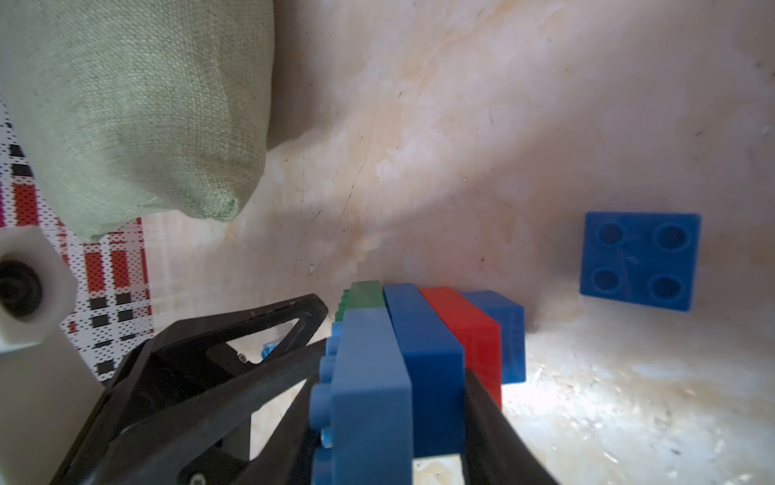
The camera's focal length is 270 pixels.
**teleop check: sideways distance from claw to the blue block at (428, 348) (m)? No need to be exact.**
0.01 m right.

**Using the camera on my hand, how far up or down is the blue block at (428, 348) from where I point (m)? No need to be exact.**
0.02 m up.

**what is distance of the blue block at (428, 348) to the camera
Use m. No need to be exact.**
0.08 m.

